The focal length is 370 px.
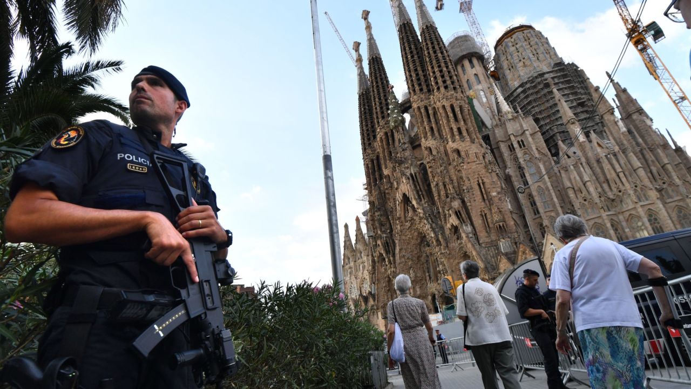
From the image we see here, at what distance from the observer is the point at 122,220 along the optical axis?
1.19 m

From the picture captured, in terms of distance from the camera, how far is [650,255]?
6777 mm

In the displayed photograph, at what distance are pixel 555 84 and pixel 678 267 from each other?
36.5 metres

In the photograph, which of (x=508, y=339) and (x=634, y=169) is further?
(x=634, y=169)

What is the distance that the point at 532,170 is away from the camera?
103ft

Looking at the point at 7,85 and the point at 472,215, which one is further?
the point at 472,215

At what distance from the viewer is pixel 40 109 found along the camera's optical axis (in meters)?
6.43

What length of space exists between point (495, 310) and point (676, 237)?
4.78 m

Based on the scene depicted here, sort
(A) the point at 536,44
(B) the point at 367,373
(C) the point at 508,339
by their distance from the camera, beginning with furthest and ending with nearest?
1. (A) the point at 536,44
2. (B) the point at 367,373
3. (C) the point at 508,339

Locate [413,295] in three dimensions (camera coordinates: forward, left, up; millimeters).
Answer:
(30172, -5537, -8163)

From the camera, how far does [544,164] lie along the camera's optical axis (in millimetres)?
31281

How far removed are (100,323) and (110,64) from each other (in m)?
9.67

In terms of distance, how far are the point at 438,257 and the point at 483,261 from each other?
4.11 meters

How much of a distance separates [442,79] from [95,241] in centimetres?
3587

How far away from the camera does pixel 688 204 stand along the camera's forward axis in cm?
2580

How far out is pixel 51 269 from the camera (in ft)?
9.42

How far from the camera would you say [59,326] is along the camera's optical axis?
106 centimetres

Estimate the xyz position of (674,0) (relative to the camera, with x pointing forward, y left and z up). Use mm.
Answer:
(2252, -1991, 1171)

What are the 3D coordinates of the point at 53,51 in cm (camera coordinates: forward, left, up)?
(714, 561, 274)

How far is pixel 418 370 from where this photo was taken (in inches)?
181

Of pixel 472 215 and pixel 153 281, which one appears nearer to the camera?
pixel 153 281

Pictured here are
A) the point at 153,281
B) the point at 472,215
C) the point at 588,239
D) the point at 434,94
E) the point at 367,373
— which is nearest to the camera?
the point at 153,281

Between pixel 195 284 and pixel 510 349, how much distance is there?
4270mm
